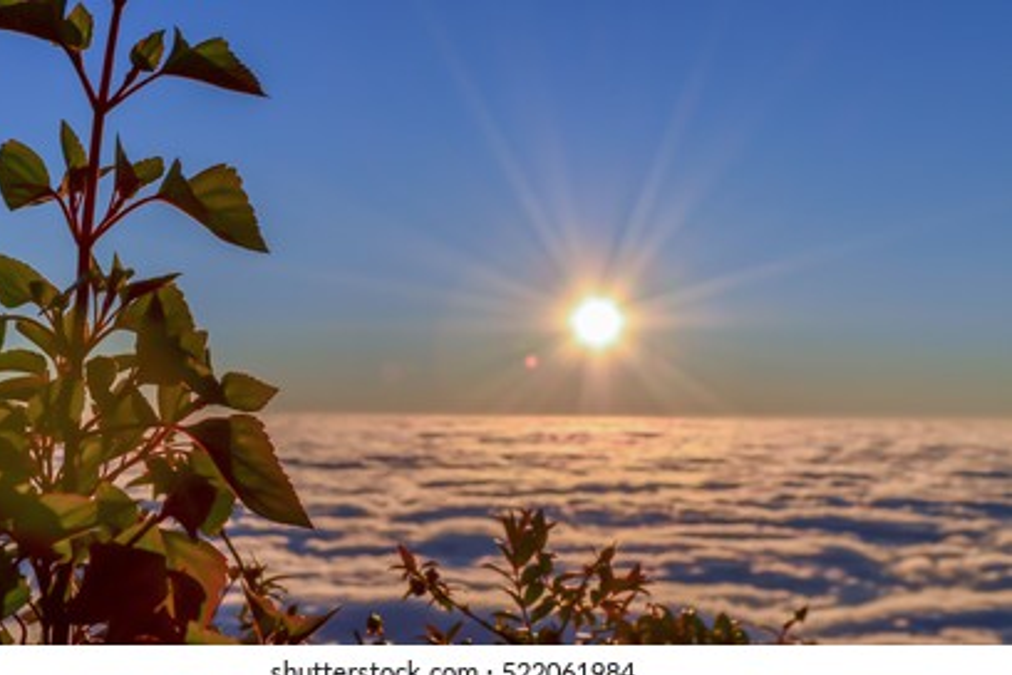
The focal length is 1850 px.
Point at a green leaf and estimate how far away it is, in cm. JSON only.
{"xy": [251, 467], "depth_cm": 78.1}
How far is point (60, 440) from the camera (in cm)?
78.3
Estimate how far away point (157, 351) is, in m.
0.764
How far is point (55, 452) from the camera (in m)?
0.795
